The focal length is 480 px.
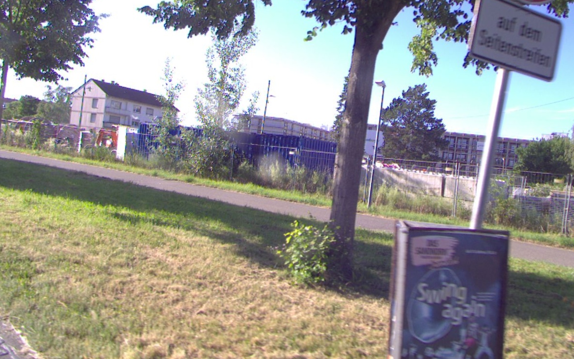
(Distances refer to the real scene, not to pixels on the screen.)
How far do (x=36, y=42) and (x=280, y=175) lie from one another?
11.7 metres

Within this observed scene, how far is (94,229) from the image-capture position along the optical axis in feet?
25.8

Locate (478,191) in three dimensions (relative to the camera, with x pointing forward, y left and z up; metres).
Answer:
(17.28, -7.17, -0.43)

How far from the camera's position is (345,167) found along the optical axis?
673cm

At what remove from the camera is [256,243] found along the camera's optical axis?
29.0ft

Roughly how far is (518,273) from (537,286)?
85cm

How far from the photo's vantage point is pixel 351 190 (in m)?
6.76

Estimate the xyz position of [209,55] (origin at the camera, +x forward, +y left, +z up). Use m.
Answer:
(22.78, 3.59, 5.62)

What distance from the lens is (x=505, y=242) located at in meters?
12.9

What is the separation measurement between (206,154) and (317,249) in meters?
17.4

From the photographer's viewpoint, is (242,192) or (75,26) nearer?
(75,26)

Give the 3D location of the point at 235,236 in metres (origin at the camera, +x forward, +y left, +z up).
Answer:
(9.22, 0.95, -1.04)

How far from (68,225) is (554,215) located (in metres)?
16.1

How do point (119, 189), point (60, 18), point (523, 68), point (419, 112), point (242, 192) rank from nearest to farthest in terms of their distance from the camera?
point (523, 68), point (60, 18), point (119, 189), point (242, 192), point (419, 112)

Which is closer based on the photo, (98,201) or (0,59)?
(98,201)

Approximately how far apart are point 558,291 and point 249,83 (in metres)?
20.2

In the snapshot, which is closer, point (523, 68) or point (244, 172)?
point (523, 68)

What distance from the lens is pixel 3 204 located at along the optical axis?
9.26m

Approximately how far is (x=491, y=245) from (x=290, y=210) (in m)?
6.25

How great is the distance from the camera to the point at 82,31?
12281 mm

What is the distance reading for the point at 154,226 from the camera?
30.3 ft

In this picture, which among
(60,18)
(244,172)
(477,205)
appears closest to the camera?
(60,18)

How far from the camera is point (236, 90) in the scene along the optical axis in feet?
81.2
